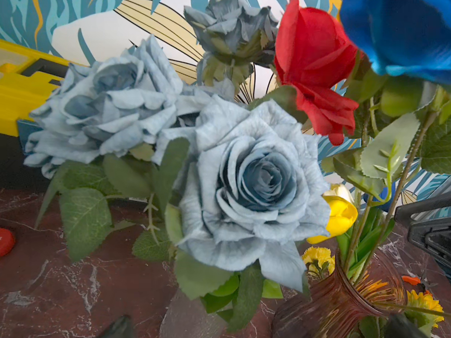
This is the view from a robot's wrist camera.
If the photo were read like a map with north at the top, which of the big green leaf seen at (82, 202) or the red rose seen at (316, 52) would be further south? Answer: the big green leaf
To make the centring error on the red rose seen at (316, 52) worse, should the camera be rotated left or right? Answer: left
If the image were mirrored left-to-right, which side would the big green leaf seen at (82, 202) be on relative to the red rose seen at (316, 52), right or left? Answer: right
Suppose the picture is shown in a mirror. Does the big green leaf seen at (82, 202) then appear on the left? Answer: no
